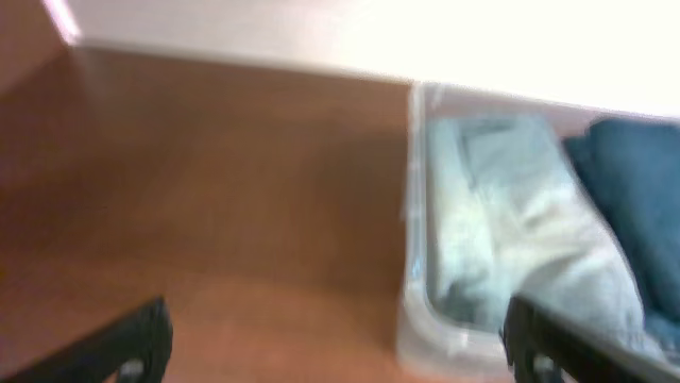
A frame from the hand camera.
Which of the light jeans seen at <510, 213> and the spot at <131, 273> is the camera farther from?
spot at <131, 273>
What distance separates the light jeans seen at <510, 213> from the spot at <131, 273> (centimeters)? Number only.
36.6
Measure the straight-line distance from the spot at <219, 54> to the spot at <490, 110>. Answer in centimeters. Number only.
50.0
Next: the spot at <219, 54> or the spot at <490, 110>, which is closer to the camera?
spot at <490, 110>
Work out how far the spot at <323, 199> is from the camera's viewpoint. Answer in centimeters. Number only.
42.8
